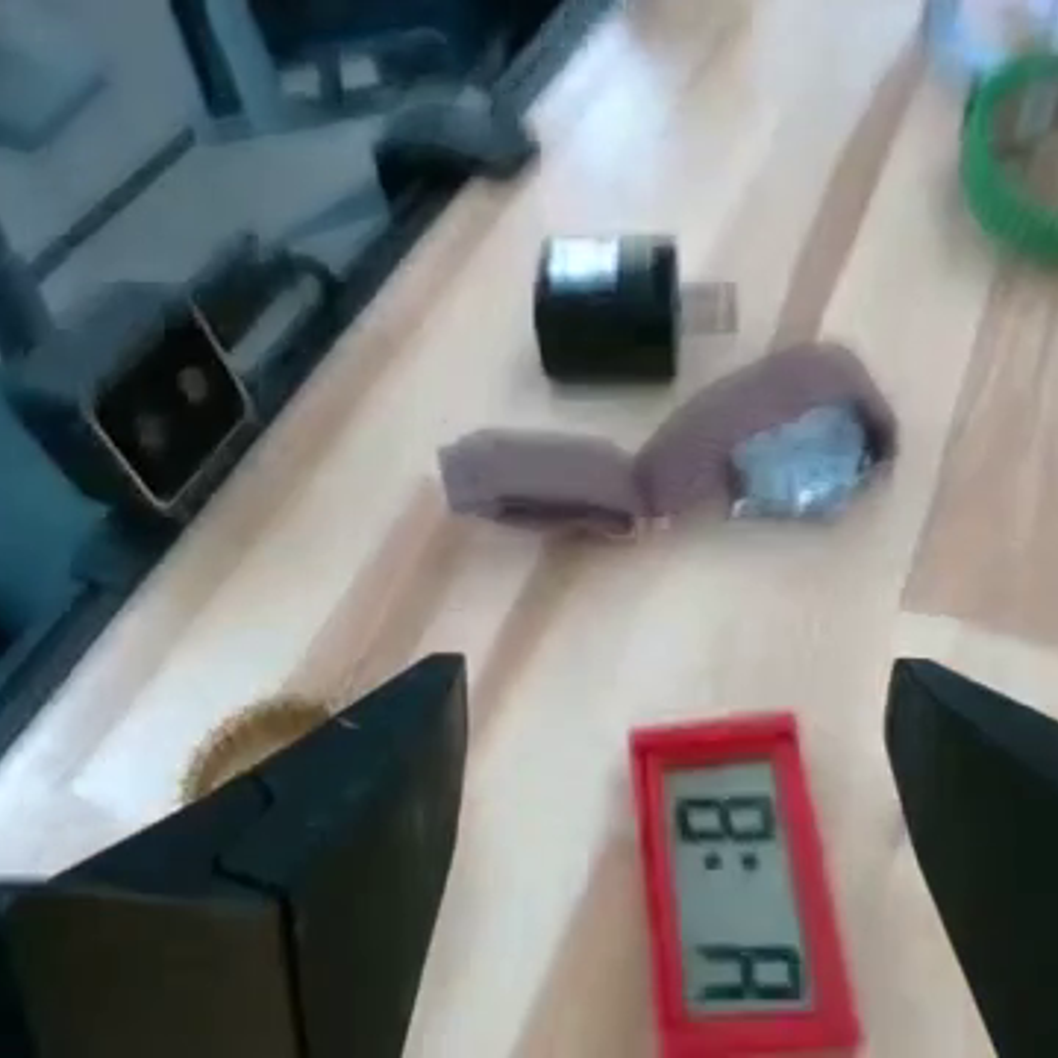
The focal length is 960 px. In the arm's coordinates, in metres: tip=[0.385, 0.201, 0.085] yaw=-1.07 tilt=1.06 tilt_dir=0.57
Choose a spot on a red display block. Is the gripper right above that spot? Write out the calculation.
Red display block: at (721, 877)
Spot straight below the gripper: (701, 927)
Error right in the picture: about 0.004 m
Error up in the picture: about 0.009 m
Picture right, in the arm's axes = (cos(yaw), sin(yaw)) = (cos(-1.07), sin(-1.07)) = (0.480, -0.877)
Picture up, in the arm's axes = (-sin(yaw), cos(yaw)) = (0.877, 0.480)
Move = error right * picture right + error up * picture up = 0.004 * (0.480, -0.877) + 0.009 * (0.877, 0.480) = (0.010, 0.001) m
New position = tip + move = (0.385, 0.201) + (0.010, 0.001) = (0.395, 0.202) m
Length of the move = sqrt(0.010^2 + 0.001^2) = 0.010 m
Lined up (within 0.02 m)? 0.010 < 0.02, so yes
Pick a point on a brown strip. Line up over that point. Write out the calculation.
Brown strip: at (659, 465)
Spot straight below the gripper: (701, 927)
Error right in the picture: about -0.002 m
Error up in the picture: about 0.111 m
Picture right, in the arm's axes = (cos(yaw), sin(yaw)) = (cos(-1.07), sin(-1.07)) = (0.480, -0.877)
Picture up, in the arm's axes = (-sin(yaw), cos(yaw)) = (0.877, 0.480)
Move = error right * picture right + error up * picture up = -0.002 * (0.480, -0.877) + 0.111 * (0.877, 0.480) = (0.096, 0.055) m
New position = tip + move = (0.385, 0.201) + (0.096, 0.055) = (0.481, 0.256) m
Length of the move = sqrt(0.096^2 + 0.055^2) = 0.111 m
Lined up before moving (within 0.02 m)? 0.111 >= 0.02, so no
